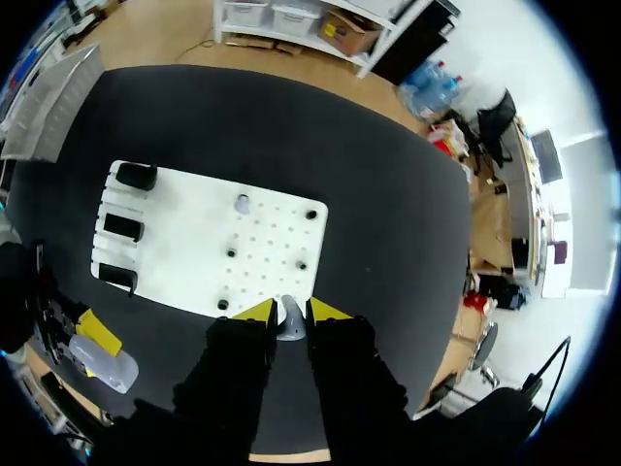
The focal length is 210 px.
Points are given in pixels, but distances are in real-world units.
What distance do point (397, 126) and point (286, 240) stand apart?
275 millimetres

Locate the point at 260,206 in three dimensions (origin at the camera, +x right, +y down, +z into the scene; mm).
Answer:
(-42, -22, 227)

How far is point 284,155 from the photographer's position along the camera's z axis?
0.245 m

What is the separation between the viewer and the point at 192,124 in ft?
0.722

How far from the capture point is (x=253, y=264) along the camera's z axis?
22.1 centimetres

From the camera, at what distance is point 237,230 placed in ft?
0.720

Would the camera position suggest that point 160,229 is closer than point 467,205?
Yes

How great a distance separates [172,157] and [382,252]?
30.7 cm

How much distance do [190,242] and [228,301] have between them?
7.9 cm

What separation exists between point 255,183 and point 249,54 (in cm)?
144.4

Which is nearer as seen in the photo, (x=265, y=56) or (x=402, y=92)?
(x=265, y=56)

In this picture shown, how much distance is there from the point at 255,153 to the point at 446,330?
486mm

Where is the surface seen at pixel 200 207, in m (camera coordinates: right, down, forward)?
(-0.109, -0.021, 0.211)

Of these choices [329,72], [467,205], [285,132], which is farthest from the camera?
[329,72]

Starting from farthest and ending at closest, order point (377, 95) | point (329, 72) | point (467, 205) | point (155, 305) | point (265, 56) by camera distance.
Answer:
point (377, 95) → point (329, 72) → point (265, 56) → point (467, 205) → point (155, 305)

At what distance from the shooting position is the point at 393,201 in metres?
0.280

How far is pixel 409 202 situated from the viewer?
289mm

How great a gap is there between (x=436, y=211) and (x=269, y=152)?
0.972 ft

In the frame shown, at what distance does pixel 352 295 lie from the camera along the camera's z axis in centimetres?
25.4

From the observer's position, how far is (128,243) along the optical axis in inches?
7.22

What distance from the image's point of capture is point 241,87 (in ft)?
0.786

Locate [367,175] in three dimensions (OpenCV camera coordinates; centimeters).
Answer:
(9.7, -7.2, 27.1)

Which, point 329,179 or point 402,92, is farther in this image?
point 402,92
